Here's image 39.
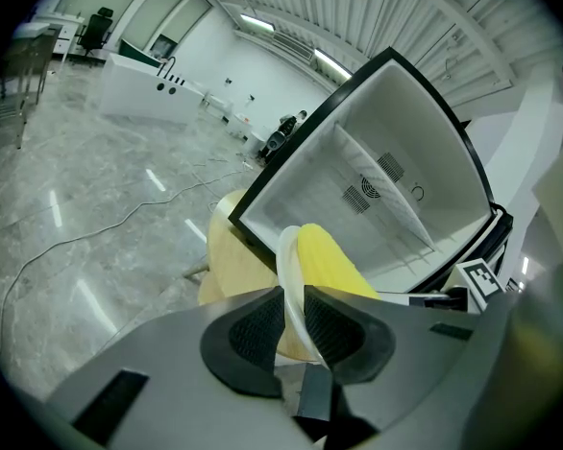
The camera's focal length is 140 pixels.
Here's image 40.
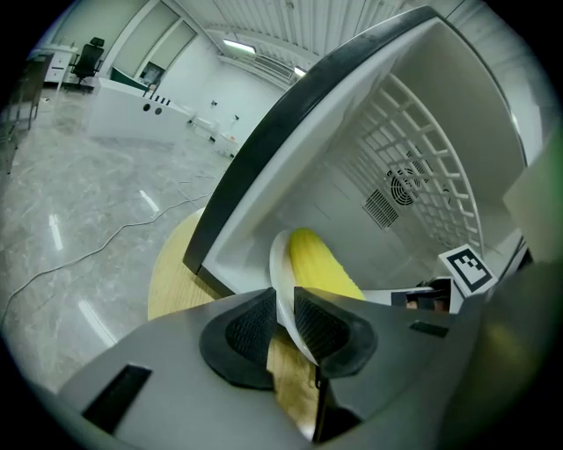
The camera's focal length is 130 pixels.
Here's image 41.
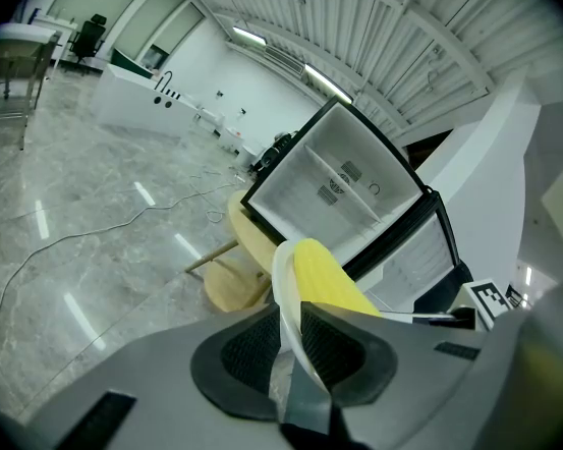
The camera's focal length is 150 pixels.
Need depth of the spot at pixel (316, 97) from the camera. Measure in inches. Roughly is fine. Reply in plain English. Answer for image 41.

Close to 127in.

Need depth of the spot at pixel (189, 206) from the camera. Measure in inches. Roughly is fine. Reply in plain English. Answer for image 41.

Approximately 53in.

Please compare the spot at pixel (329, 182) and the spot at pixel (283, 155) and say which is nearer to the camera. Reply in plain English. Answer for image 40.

Going with the spot at pixel (283, 155).

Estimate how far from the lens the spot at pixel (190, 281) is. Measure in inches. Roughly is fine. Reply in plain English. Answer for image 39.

It's roughly 31in from the lens.

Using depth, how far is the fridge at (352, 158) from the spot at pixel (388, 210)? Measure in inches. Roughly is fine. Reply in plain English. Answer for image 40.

Straight line: 6in.

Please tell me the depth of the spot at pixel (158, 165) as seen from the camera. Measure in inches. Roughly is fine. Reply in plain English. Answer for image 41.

Its depth is about 55in.

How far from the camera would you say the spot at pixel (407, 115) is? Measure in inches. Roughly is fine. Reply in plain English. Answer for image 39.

8in.

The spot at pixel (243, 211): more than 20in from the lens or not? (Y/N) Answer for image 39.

N.

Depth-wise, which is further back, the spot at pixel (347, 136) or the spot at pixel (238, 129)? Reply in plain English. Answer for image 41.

The spot at pixel (238, 129), it's more distant.

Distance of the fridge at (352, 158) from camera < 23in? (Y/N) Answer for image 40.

Y.

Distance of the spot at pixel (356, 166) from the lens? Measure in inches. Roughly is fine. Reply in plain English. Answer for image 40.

Around 10in.

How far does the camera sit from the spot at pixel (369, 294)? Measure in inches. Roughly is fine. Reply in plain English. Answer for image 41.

18in.

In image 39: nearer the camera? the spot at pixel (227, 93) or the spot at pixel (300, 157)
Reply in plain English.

That's the spot at pixel (300, 157).

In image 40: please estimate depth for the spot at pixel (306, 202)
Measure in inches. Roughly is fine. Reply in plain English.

Depth: 11in.

